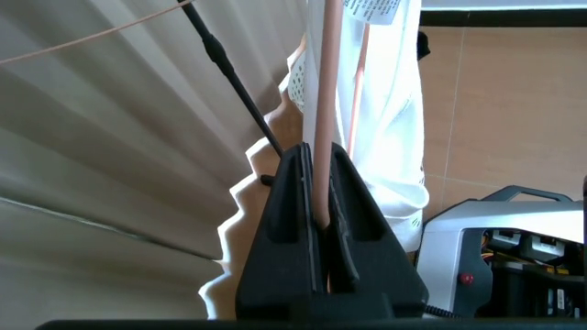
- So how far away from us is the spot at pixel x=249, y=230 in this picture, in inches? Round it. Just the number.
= 51
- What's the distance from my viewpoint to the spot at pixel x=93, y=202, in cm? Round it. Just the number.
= 68
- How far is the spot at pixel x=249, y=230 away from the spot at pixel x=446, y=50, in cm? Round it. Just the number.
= 125
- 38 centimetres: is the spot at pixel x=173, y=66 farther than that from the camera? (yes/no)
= yes
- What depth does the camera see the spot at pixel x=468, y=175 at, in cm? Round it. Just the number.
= 113
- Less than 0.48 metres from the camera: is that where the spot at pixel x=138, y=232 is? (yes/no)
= no
